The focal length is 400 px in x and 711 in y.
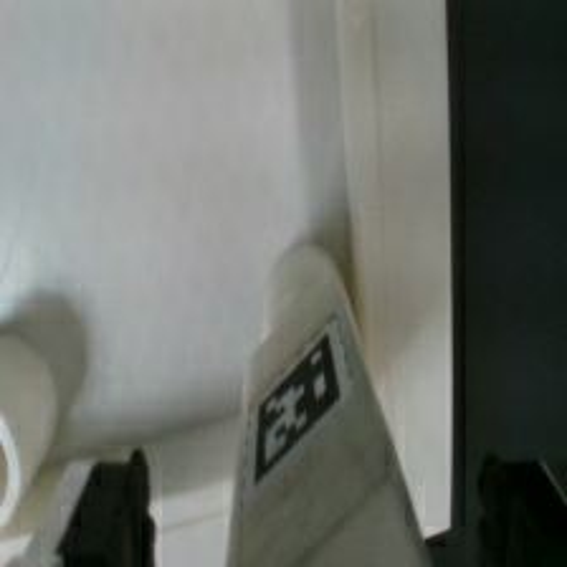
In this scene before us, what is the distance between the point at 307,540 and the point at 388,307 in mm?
71

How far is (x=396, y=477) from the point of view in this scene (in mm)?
68

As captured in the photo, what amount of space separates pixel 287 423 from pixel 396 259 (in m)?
0.054

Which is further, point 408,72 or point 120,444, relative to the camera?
point 120,444

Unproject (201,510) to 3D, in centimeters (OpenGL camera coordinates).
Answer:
(-3.0, -4.5, -13.8)

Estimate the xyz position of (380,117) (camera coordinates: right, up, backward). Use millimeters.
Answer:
(27, 27, -117)

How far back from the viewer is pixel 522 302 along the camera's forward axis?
0.525 feet

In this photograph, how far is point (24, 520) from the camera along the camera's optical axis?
0.469 ft

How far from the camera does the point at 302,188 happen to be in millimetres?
145

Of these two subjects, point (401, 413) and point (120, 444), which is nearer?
point (401, 413)

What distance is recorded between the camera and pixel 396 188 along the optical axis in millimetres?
121

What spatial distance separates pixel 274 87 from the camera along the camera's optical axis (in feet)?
0.455

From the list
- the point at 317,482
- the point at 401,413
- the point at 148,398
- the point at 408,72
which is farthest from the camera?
the point at 148,398

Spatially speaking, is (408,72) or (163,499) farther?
(163,499)

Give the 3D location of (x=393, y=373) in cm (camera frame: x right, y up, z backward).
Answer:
(3.5, -1.8, -13.2)

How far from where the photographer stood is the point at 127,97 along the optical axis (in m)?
0.137

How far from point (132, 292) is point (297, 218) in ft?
0.207

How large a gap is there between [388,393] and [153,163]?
0.304ft

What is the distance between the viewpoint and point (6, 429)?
0.132 meters

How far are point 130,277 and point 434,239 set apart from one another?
10.6cm

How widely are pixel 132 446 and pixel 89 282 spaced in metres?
0.041

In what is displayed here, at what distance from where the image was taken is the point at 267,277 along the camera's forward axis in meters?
0.150

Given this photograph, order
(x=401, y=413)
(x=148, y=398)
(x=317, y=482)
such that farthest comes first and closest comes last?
(x=148, y=398)
(x=401, y=413)
(x=317, y=482)
